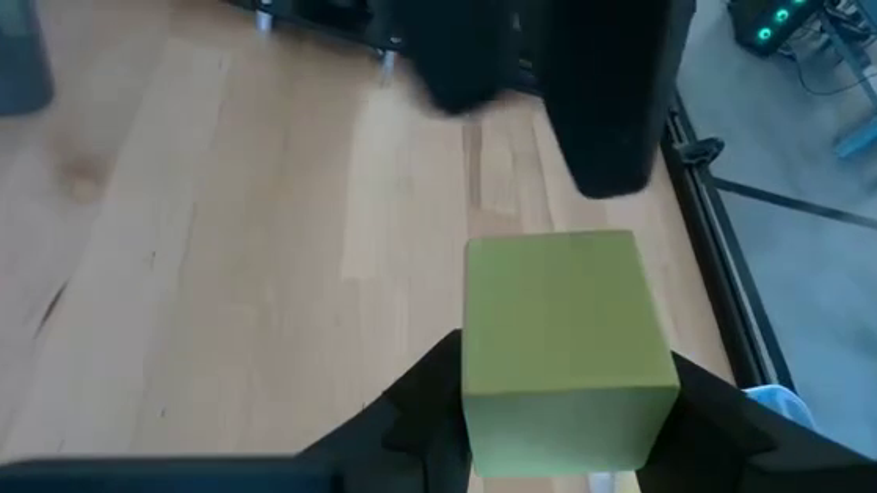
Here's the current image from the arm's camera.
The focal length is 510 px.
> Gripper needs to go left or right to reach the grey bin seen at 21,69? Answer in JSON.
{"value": "left"}
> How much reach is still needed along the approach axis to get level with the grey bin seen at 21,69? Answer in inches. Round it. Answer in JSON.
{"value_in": 9}
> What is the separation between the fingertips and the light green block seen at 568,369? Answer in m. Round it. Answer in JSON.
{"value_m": 0.04}
